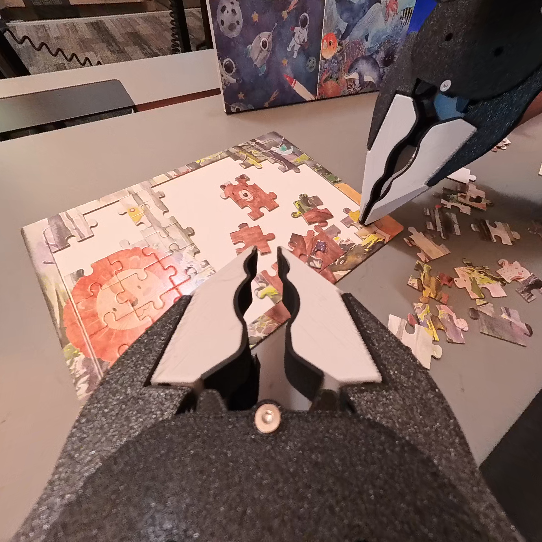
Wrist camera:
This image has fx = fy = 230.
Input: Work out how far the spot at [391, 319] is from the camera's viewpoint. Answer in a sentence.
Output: The spot at [391, 319] sits 0.184 m from the camera.
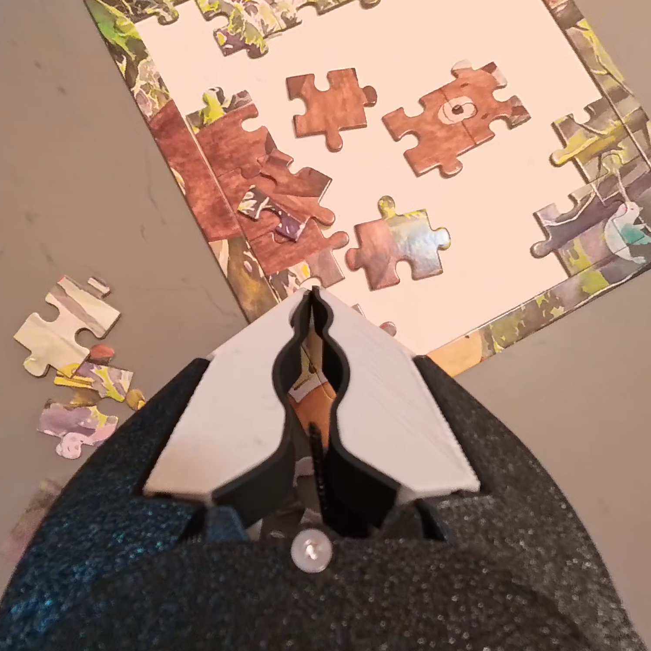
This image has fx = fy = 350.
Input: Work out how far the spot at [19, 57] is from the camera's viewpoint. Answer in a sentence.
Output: The spot at [19, 57] sits 0.161 m from the camera.
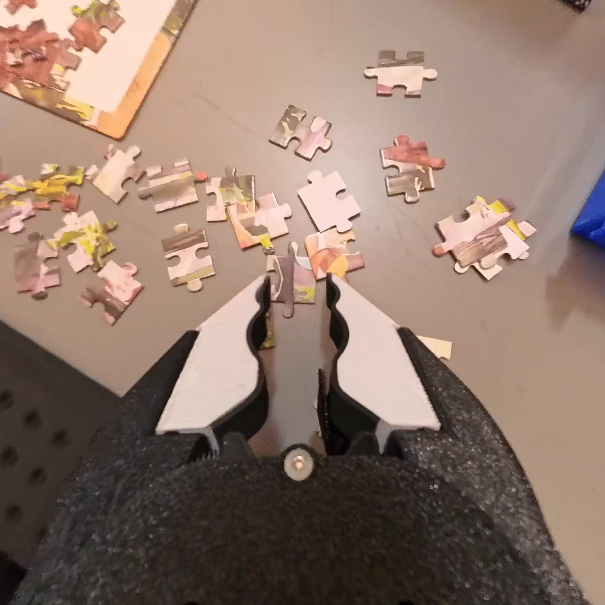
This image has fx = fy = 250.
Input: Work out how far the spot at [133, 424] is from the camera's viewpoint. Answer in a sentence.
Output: The spot at [133, 424] sits 0.063 m from the camera.
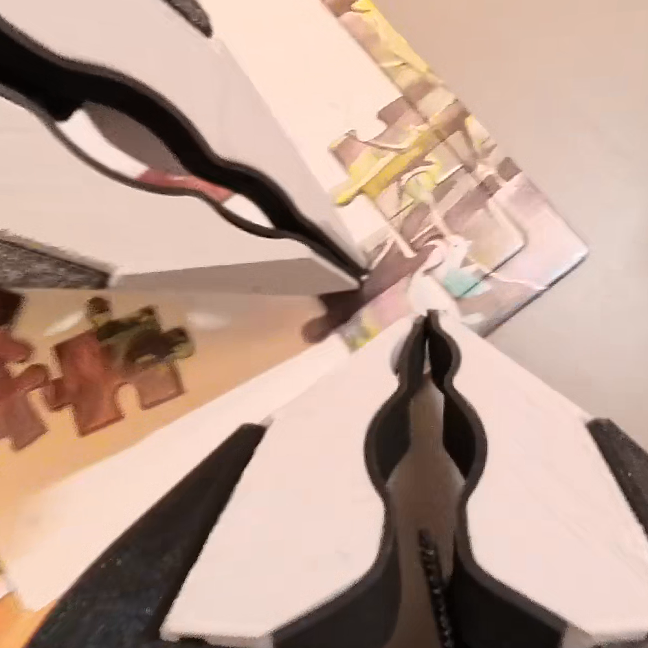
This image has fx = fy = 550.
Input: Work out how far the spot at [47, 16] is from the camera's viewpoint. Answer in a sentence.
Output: The spot at [47, 16] sits 0.120 m from the camera.
